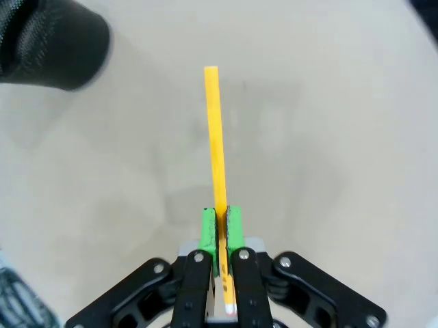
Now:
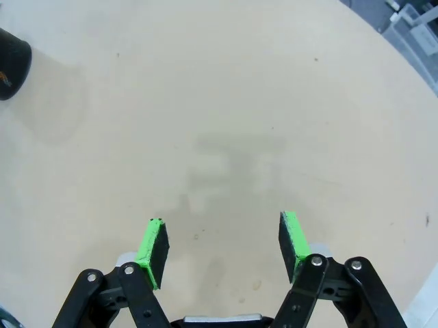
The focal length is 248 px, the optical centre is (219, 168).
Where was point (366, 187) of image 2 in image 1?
[411, 263]
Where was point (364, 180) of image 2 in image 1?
[413, 258]
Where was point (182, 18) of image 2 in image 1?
[325, 68]
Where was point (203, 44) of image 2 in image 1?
[340, 110]
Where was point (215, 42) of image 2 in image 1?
[351, 111]
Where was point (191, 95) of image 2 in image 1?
[316, 163]
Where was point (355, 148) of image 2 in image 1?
[417, 234]
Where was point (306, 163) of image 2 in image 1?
[382, 241]
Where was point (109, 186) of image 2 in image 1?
hidden
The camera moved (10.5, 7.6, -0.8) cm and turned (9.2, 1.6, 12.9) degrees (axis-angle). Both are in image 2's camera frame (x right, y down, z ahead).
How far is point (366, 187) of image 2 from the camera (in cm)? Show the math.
Match in image 1: (411, 263)
Lens distortion: too large to triangulate
Depth ≈ 21.6 cm
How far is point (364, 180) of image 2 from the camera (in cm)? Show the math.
Match in image 1: (413, 258)
Lens distortion: too large to triangulate
Depth ≈ 21.6 cm
